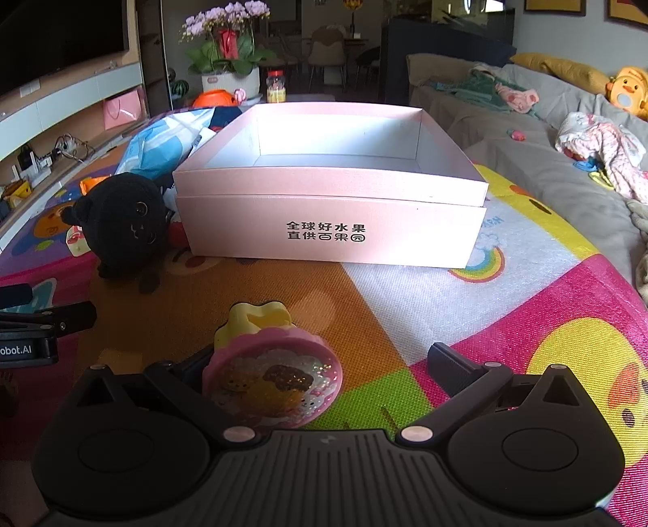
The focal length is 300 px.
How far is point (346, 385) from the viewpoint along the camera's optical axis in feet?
0.461

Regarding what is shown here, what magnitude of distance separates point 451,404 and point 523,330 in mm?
129

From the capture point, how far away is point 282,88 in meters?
1.090

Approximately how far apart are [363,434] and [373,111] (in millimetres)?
324

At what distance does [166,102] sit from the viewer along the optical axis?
7.232ft

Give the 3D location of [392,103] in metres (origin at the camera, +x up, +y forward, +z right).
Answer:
(1.203, 1.872, 0.460)

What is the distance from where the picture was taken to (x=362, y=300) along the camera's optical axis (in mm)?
182

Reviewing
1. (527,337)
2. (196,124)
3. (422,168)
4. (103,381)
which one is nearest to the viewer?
(103,381)

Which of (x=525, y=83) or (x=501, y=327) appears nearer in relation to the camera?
(x=501, y=327)

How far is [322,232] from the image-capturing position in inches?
7.39

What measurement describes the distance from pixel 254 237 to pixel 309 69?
13.749 feet

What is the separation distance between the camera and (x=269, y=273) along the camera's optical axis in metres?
0.197

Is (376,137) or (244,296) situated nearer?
(244,296)

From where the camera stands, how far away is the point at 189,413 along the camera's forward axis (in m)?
0.061

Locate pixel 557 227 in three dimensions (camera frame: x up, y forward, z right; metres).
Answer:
(0.045, 0.232, 0.226)

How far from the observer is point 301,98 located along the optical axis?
115.3 cm

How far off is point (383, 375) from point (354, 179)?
0.347 ft

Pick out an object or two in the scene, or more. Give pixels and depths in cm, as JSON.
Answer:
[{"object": "black plush", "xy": [122, 219], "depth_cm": 16.2}, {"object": "open pink box", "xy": [332, 219], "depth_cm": 18.1}, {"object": "sofa", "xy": [527, 154], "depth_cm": 69.0}]
